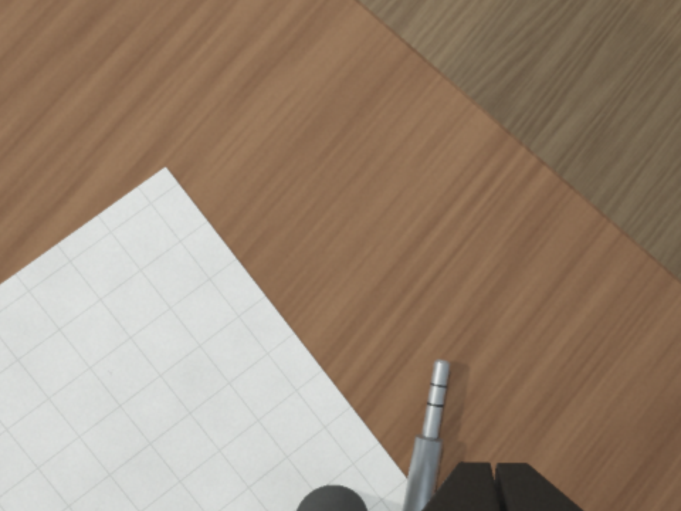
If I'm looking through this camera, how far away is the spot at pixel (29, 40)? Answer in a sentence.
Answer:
The depth is 282 mm.
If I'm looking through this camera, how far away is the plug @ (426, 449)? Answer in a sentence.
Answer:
The depth is 272 mm.
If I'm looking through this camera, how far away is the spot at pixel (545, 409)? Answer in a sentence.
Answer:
The depth is 285 mm.
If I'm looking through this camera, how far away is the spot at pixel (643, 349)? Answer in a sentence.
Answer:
The depth is 286 mm.
